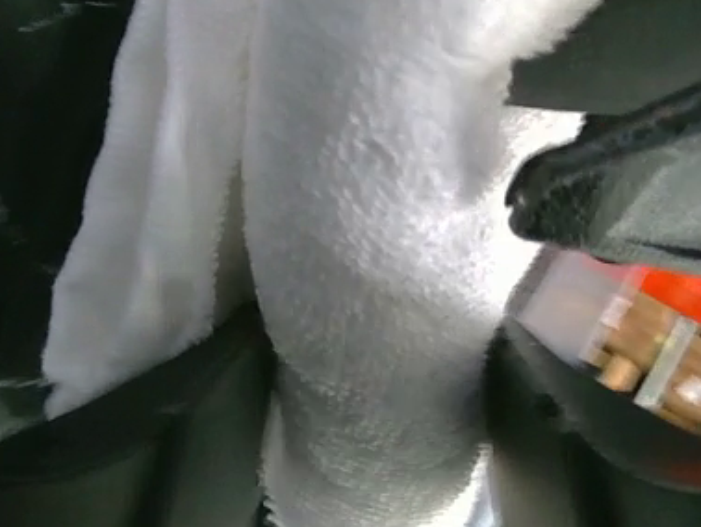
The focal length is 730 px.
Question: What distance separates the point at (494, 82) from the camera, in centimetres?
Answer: ~8.9 cm

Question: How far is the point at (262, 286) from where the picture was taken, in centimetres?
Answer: ~11.3 cm

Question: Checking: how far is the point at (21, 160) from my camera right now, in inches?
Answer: ~3.9 in

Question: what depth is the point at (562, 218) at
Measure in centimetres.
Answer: ~8.3 cm

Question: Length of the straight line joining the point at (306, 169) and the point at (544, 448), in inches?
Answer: ~1.9 in

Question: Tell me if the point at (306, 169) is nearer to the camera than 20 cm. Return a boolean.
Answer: true

